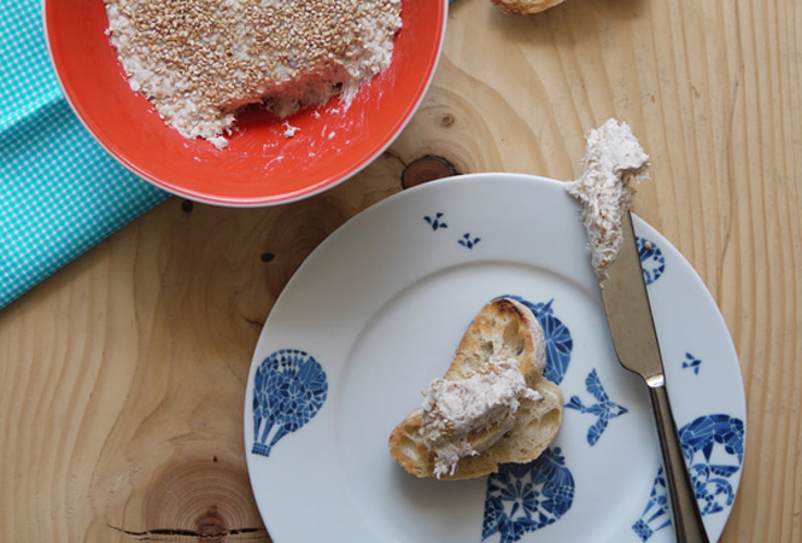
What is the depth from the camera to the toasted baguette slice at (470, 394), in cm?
45.1
